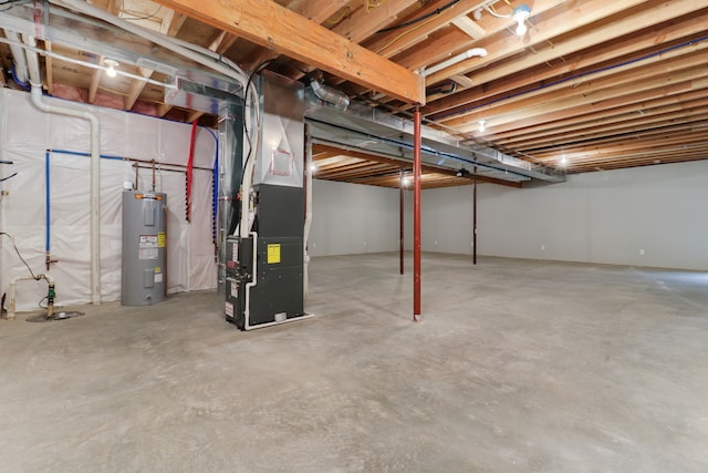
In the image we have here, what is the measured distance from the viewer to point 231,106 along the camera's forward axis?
148 inches

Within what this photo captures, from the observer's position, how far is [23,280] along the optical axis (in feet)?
11.9

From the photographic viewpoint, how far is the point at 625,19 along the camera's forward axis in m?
2.58

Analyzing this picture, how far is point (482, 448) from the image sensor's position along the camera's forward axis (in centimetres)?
150

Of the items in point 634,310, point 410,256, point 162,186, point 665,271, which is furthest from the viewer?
point 410,256

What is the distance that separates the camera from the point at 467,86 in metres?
3.67

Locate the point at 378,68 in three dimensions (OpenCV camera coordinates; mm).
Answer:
(221, -1490, 2891)

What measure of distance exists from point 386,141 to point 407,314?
271cm

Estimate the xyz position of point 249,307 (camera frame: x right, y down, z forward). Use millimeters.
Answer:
(-997, 675, 3111)

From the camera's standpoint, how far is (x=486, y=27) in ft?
8.64

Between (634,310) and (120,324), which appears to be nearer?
(120,324)

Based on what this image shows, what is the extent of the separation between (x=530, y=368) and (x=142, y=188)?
196 inches

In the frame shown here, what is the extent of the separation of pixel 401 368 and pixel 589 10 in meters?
2.97

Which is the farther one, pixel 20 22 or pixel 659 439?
pixel 20 22

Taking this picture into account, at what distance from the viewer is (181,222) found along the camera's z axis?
4.81m

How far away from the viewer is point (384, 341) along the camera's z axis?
286 centimetres

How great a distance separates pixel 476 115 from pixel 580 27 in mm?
2025

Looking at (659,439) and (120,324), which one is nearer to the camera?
(659,439)

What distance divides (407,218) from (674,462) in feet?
39.3

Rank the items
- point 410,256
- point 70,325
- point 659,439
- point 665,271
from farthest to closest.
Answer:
point 410,256 → point 665,271 → point 70,325 → point 659,439

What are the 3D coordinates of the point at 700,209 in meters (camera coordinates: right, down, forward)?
(8.03, -0.61, 7.55)

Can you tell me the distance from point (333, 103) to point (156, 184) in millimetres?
2878

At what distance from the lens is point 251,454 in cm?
143
